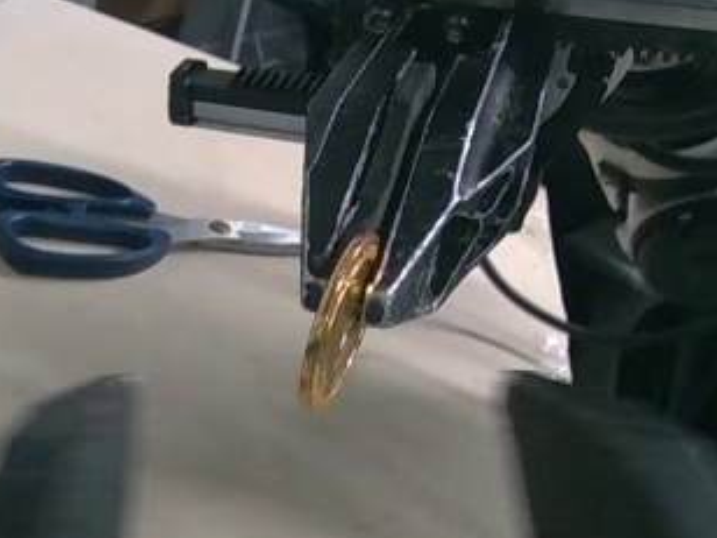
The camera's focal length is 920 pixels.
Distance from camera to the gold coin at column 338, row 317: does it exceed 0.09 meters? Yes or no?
yes
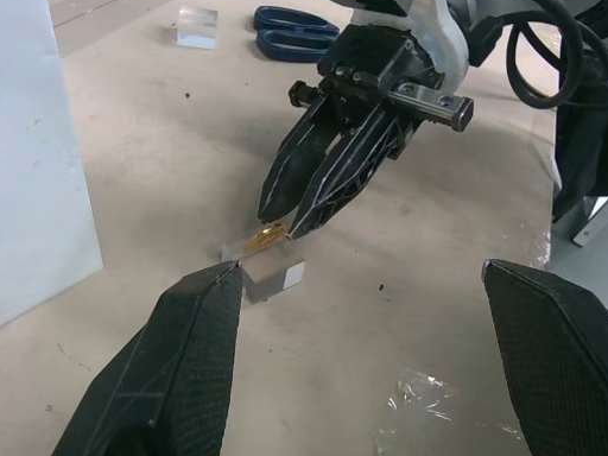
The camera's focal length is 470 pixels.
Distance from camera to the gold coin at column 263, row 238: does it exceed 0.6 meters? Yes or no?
no
